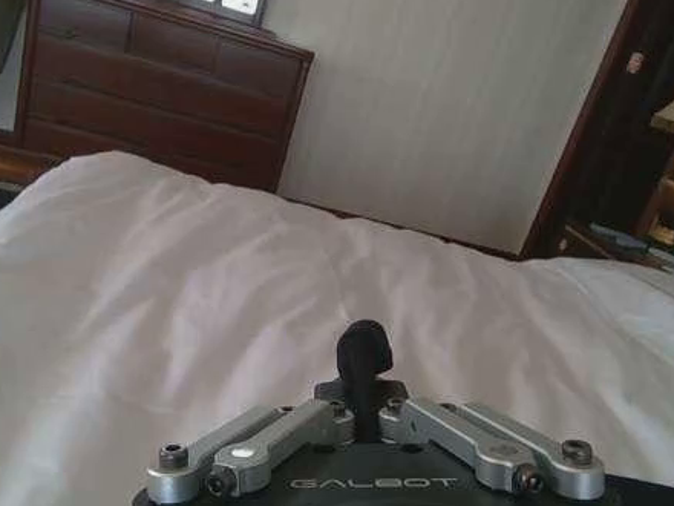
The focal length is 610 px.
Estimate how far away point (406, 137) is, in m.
3.302
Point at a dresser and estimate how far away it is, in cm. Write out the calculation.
Position in the image: (152, 77)
Endpoints: (23, 60), (298, 107)
Size in pixels = √((298 - 23)² + (107 - 60)²) = 279 px
Actual size ≈ 114.7 cm
Distance from the camera = focal length · actual size / size in pixels = 610 · 114.7 / 279 = 250.8 cm
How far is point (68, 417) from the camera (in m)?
0.486
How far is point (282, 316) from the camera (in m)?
0.752
